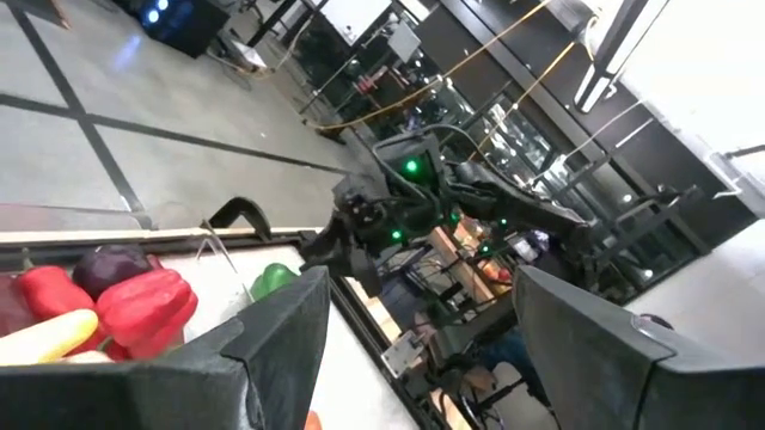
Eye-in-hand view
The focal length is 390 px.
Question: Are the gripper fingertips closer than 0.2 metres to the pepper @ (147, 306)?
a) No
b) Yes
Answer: a) No

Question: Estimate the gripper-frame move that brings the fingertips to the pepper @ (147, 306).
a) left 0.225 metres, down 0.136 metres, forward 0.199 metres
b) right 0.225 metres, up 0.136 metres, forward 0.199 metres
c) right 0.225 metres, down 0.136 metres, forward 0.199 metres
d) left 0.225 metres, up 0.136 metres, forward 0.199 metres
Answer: a) left 0.225 metres, down 0.136 metres, forward 0.199 metres

